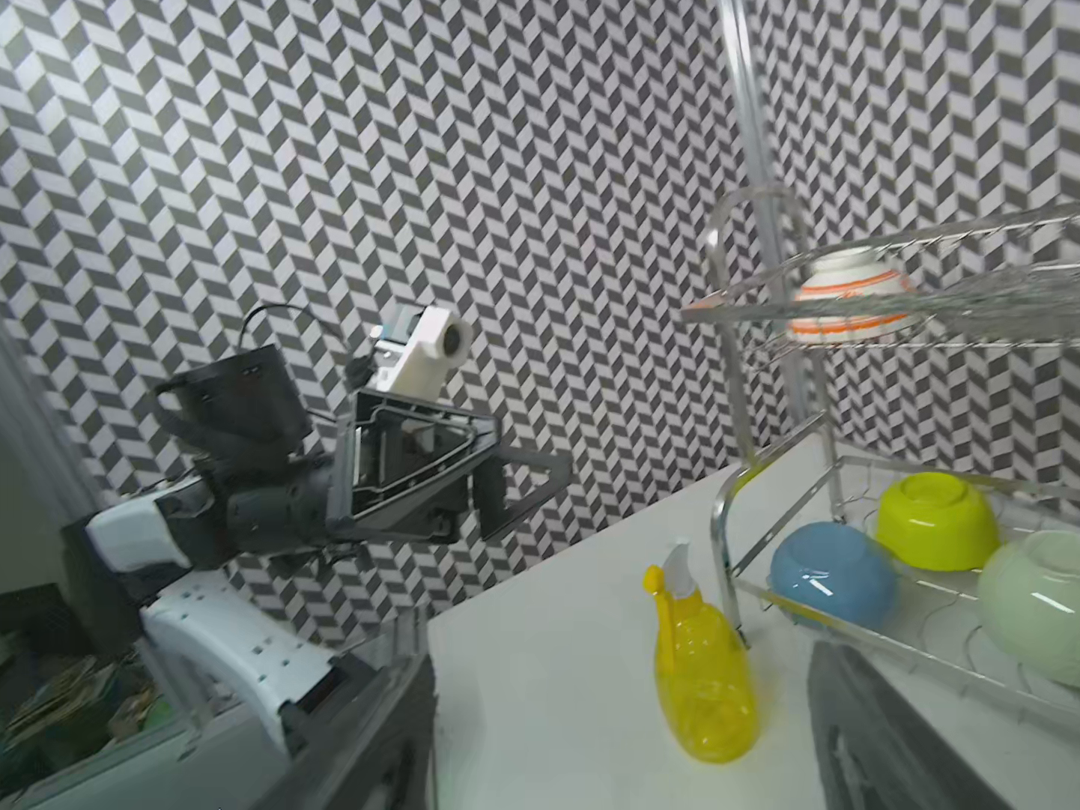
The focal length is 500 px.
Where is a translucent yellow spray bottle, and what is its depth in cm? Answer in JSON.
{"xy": [705, 674], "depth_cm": 39.9}
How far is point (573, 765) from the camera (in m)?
0.448
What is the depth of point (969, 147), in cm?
53.0
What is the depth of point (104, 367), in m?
0.582
